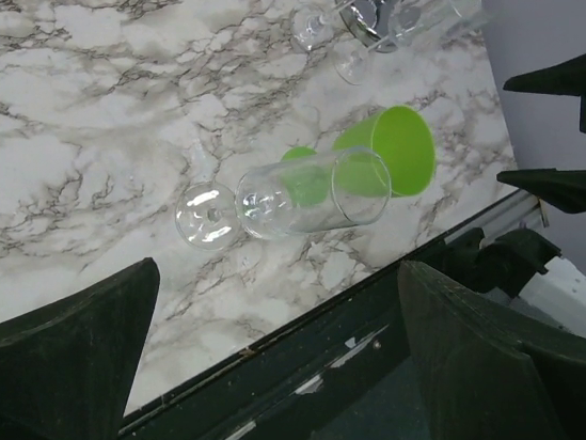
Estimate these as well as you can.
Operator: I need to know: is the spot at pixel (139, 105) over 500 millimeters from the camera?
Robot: no
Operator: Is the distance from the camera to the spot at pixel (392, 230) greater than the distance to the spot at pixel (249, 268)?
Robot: yes
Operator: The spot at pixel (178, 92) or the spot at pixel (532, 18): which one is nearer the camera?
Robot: The spot at pixel (178, 92) is closer to the camera.
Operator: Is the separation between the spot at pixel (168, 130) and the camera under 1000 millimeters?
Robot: yes
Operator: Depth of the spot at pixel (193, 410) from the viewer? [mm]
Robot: Looks like 426 millimeters.
